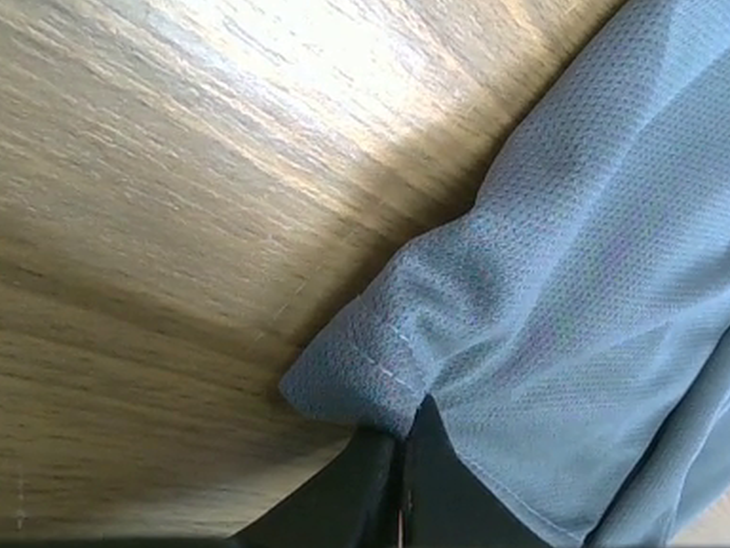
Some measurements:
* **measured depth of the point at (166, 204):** 10cm
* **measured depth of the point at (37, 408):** 11cm
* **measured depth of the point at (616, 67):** 13cm
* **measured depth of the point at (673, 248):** 17cm
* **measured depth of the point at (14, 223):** 10cm
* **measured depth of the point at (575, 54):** 13cm
